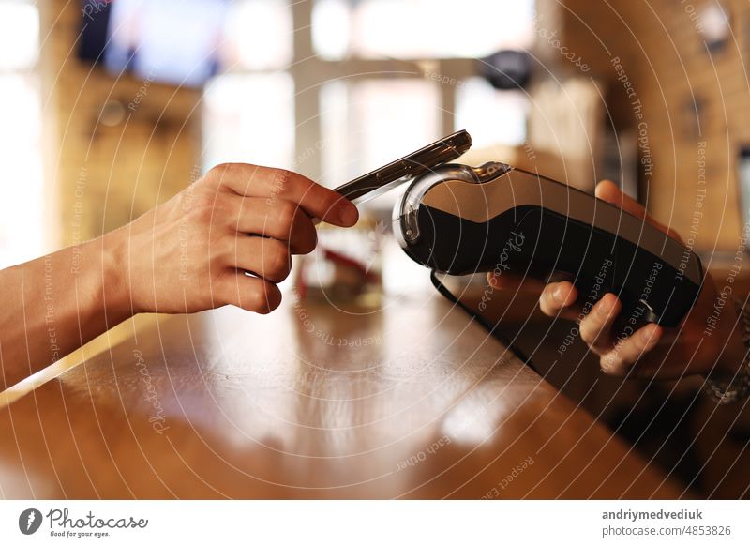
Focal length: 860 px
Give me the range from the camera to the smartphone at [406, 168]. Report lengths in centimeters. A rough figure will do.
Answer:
55 centimeters or so.
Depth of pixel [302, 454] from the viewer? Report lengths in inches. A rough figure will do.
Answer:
The camera is 22 inches from pixel [302, 454].
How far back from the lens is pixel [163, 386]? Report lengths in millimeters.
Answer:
The camera is 636 millimeters from pixel [163, 386].
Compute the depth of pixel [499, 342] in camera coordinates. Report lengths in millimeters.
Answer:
702 millimeters, roughly.
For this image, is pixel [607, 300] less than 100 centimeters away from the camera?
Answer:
yep
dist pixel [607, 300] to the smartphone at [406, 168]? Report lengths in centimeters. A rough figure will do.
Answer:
Around 18 centimeters.
